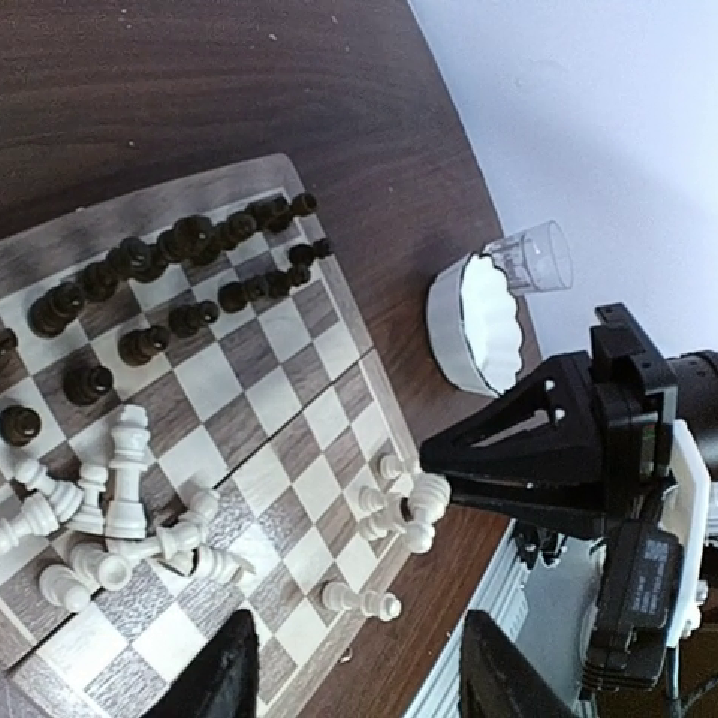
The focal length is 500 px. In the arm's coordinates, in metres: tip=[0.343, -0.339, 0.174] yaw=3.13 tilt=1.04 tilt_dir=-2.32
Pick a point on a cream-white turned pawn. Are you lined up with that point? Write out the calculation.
Cream-white turned pawn: at (62, 587)
Going straight down, the gripper lands at: (133, 568)
Gap right in the picture: about -0.024 m
Gap up in the picture: about -0.010 m
Picture right, in the arm's axes = (cos(yaw), sin(yaw)) = (cos(3.13), sin(3.13)) = (-1.000, 0.012)
Picture up, in the arm's axes = (-sin(yaw), cos(yaw)) = (-0.012, -1.000)
Move = gap right * picture right + gap up * picture up = -0.024 * (-1.000, 0.012) + (-0.010) * (-0.012, -1.000) = (0.024, 0.010) m
New position = tip + move = (0.343, -0.339) + (0.024, 0.010) = (0.367, -0.329) m
Distance to move = sqrt(0.024^2 + 0.010^2) = 0.026 m
Lined up (within 0.02 m)? 0.026 >= 0.02, so no
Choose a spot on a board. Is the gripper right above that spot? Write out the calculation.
Board: at (271, 407)
Going straight down, the gripper lands at: (133, 568)
Gap right in the picture: about 0.088 m
Gap up in the picture: about 0.079 m
Picture right, in the arm's axes = (cos(yaw), sin(yaw)) = (cos(3.13), sin(3.13)) = (-1.000, 0.012)
Picture up, in the arm's axes = (-sin(yaw), cos(yaw)) = (-0.012, -1.000)
Move = gap right * picture right + gap up * picture up = 0.088 * (-1.000, 0.012) + 0.079 * (-0.012, -1.000) = (-0.089, -0.078) m
New position = tip + move = (0.343, -0.339) + (-0.089, -0.078) = (0.254, -0.417) m
Distance to move = sqrt((-0.089)^2 + (-0.078)^2) = 0.118 m
Lined up (within 0.02 m)? 0.118 >= 0.02, so no
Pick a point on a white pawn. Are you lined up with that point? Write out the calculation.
White pawn: at (35, 519)
Going straight down, the gripper lands at: (133, 568)
Gap right in the picture: about -0.035 m
Gap up in the picture: about 0.015 m
Picture right, in the arm's axes = (cos(yaw), sin(yaw)) = (cos(3.13), sin(3.13)) = (-1.000, 0.012)
Picture up, in the arm's axes = (-sin(yaw), cos(yaw)) = (-0.012, -1.000)
Move = gap right * picture right + gap up * picture up = -0.035 * (-1.000, 0.012) + 0.015 * (-0.012, -1.000) = (0.035, -0.015) m
New position = tip + move = (0.343, -0.339) + (0.035, -0.015) = (0.378, -0.354) m
Distance to move = sqrt(0.035^2 + (-0.015)^2) = 0.038 m
Lined up (within 0.02 m)? 0.038 >= 0.02, so no
